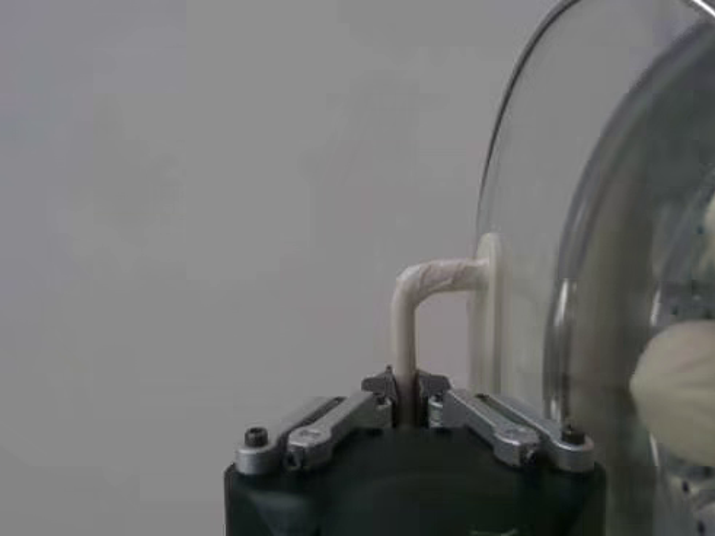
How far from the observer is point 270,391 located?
1.740ft

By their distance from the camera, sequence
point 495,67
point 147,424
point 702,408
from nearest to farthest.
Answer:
point 702,408
point 147,424
point 495,67

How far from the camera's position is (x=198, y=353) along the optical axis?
540 mm

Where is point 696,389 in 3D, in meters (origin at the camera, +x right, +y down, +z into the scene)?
(0.172, 0.062, 0.236)

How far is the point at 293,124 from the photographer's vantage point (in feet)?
1.958

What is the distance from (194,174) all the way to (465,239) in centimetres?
32.7

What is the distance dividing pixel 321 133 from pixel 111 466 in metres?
0.448

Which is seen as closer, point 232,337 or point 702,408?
point 702,408

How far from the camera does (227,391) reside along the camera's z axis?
0.531m

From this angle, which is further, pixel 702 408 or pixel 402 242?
pixel 402 242

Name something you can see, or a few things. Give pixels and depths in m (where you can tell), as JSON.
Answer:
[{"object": "buns", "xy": [701, 393], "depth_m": 0.234}, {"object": "smooth cream plastic handle", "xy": [407, 313]}, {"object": "lid", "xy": [591, 219]}]

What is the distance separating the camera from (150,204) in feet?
1.851

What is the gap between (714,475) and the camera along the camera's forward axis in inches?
10.06

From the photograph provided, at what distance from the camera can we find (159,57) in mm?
594

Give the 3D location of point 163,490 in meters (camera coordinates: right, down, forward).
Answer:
(-0.210, 0.241, 0.522)

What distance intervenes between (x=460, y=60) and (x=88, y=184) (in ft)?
1.576

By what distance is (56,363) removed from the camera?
0.545m

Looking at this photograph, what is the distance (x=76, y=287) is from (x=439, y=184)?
0.440m
